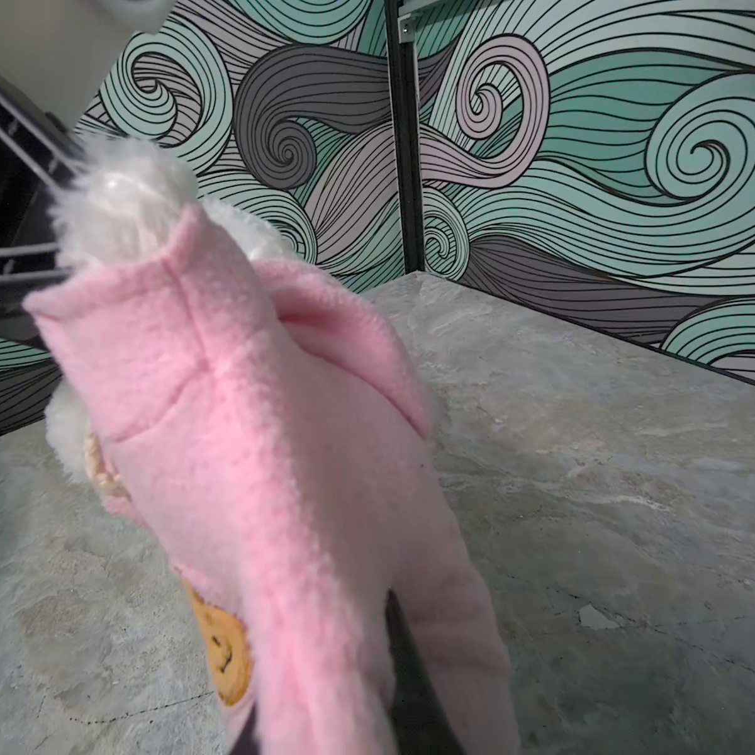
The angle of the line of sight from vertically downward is 58 deg.
